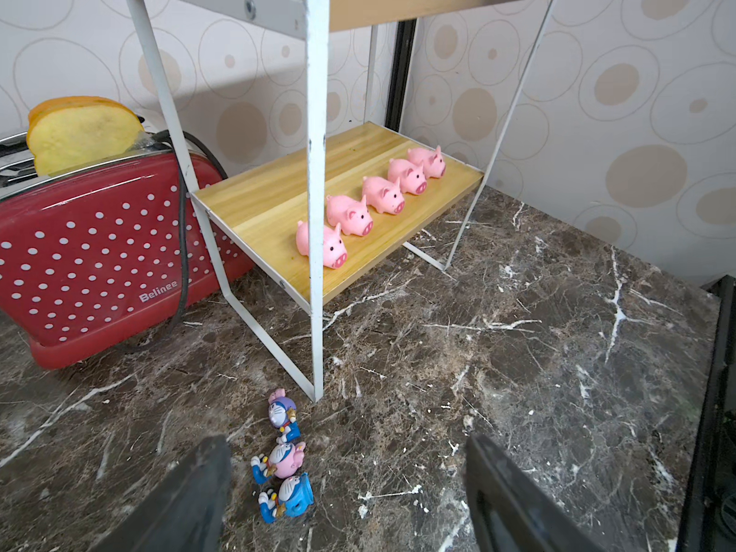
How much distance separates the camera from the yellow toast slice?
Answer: From the lens, the yellow toast slice is about 30.5 centimeters away.
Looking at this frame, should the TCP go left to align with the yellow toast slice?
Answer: yes
